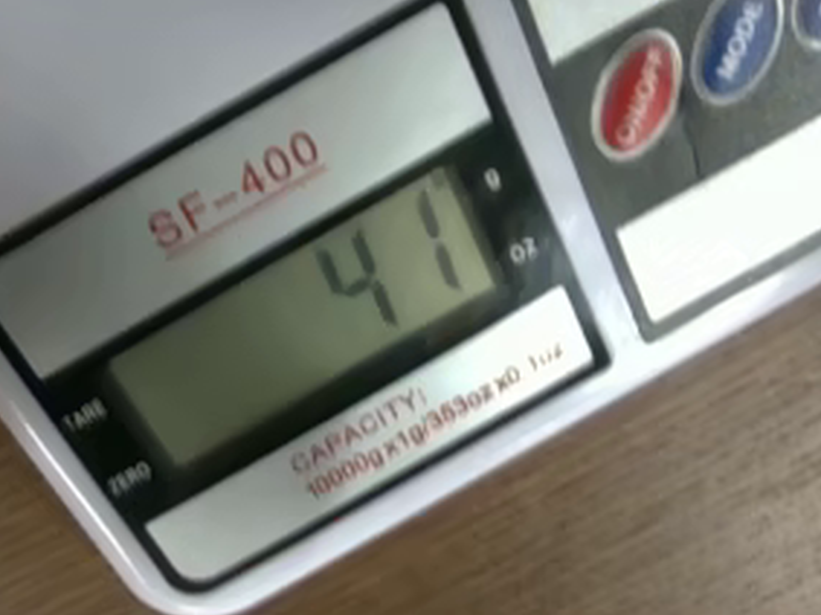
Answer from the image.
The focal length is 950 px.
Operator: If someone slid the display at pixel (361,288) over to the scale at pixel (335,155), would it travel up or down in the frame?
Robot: Up.
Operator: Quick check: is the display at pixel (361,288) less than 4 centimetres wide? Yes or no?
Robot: Yes.
